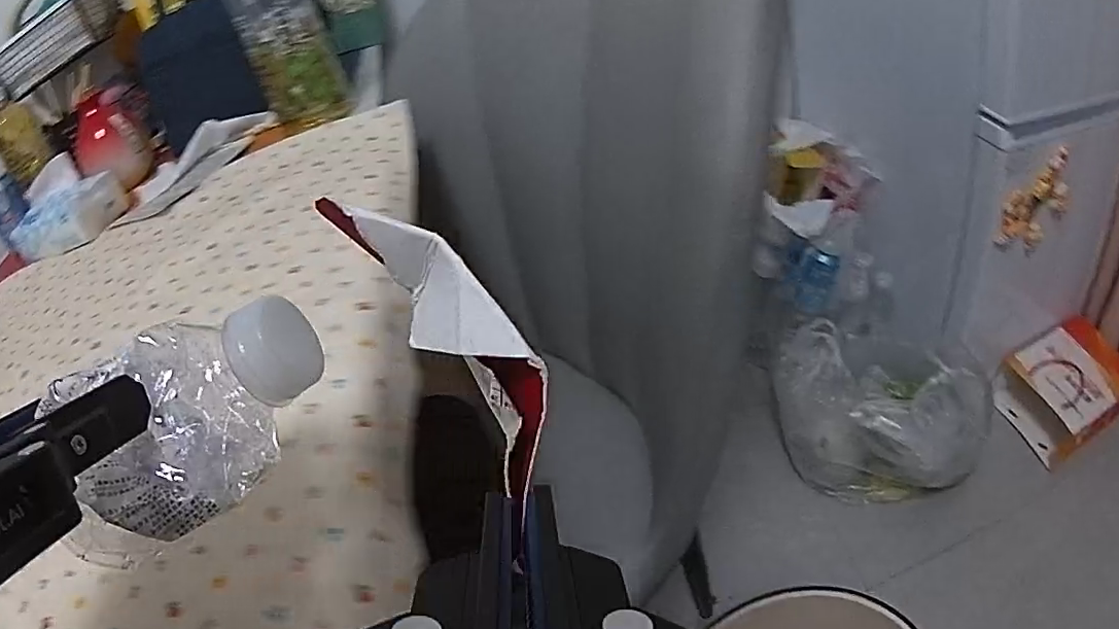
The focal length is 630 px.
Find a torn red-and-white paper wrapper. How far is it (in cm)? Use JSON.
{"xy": [459, 318], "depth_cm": 11.5}
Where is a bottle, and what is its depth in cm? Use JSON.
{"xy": [288, 48], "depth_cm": 57.2}
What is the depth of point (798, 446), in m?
0.94
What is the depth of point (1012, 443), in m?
0.88
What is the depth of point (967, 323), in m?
0.82
